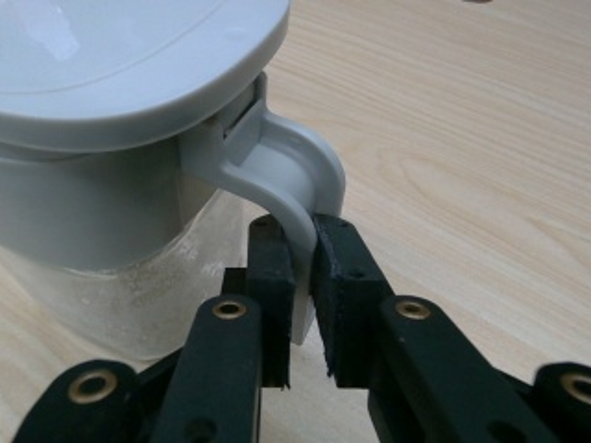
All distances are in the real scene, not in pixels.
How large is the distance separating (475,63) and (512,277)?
18.4 cm

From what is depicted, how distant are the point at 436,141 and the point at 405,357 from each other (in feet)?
0.674

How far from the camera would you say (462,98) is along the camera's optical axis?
0.899ft

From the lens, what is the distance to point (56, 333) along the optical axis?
0.146 m

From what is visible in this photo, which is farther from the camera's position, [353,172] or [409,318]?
[353,172]

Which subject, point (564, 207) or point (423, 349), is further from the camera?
point (564, 207)

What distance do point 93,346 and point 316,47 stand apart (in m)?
0.248

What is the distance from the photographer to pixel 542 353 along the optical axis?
0.554 feet

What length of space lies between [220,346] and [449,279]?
148 mm

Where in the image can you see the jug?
[74, 185]

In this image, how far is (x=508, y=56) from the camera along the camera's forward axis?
1.037 feet

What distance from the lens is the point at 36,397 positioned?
5.21 inches

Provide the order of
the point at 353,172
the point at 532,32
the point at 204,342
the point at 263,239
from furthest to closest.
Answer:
the point at 532,32 > the point at 353,172 > the point at 263,239 > the point at 204,342

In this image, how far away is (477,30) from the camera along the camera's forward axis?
337 millimetres

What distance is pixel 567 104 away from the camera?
0.284 m

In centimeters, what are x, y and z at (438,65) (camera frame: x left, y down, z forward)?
(-10.2, -11.2, 29.7)

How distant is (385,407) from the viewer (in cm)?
7.3

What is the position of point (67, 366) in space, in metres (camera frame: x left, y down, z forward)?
(0.083, 0.053, 0.140)
